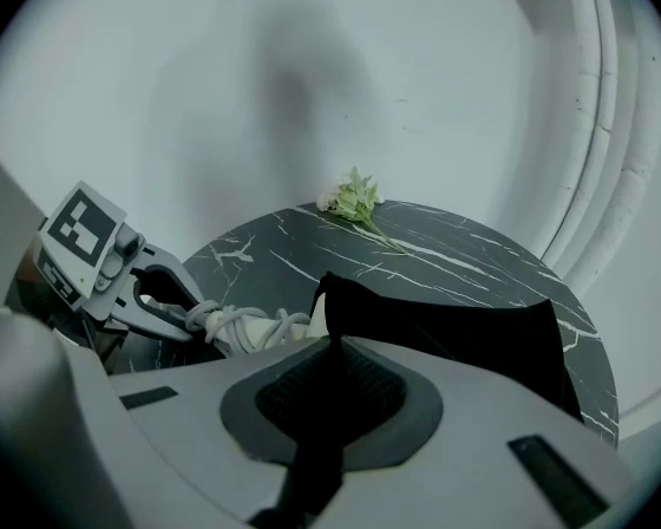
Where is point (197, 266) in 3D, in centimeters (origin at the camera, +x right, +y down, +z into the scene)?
(-25.0, 0.6, 29.6)

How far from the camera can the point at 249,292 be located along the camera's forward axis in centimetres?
24.8

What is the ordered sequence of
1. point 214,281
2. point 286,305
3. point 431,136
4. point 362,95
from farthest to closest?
point 431,136, point 362,95, point 214,281, point 286,305

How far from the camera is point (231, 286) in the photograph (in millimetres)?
256

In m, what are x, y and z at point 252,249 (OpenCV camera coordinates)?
(-0.152, -0.027, 0.330)

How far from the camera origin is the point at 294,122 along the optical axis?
0.36 metres

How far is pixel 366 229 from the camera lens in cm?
37.1

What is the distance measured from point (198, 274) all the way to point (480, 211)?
3.094ft

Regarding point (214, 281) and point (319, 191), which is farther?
point (319, 191)

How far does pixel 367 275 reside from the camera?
26.5 cm

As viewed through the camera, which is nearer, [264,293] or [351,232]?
[264,293]

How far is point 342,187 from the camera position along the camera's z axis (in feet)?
1.37

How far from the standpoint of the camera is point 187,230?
46.6 cm

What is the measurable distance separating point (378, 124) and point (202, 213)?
54.8cm

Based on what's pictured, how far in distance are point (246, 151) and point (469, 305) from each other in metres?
0.56

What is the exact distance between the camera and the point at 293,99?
1.058 ft

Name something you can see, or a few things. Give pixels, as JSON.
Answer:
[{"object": "black cloth bag", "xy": [458, 332]}]

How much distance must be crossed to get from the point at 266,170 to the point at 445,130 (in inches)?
21.15
